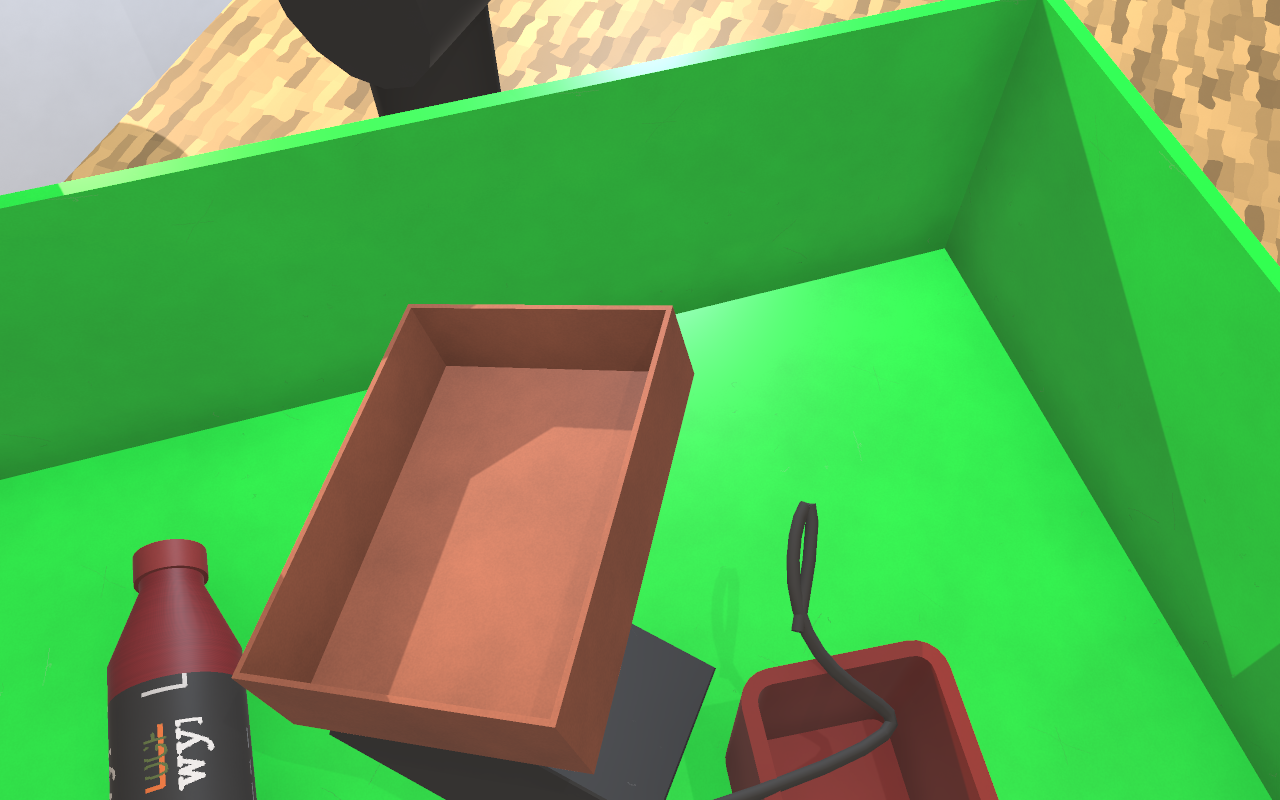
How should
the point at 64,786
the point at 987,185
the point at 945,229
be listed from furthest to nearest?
the point at 945,229 > the point at 987,185 > the point at 64,786

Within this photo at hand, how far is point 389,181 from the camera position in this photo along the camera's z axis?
0.421 metres

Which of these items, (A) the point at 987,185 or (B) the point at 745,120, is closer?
(B) the point at 745,120

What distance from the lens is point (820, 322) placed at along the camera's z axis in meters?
0.554

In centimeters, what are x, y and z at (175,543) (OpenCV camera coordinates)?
(-20.1, 6.2, 44.5)

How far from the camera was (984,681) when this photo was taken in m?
0.451

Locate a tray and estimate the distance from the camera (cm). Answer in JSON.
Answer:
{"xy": [482, 534], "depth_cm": 37.6}

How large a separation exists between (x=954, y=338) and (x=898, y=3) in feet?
0.922

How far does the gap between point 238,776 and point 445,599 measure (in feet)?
0.391

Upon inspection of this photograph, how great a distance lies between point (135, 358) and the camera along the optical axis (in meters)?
0.463

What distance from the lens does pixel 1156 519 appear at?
453mm

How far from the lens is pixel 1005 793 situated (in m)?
0.426

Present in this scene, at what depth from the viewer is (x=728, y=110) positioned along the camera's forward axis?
1.455 ft

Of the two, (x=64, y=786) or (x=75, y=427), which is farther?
(x=75, y=427)

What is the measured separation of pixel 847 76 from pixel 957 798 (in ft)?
0.966

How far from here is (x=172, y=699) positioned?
1.304ft

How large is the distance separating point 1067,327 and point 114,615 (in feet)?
1.506

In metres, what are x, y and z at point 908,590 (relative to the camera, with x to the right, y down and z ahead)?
(0.123, 0.087, 0.473)
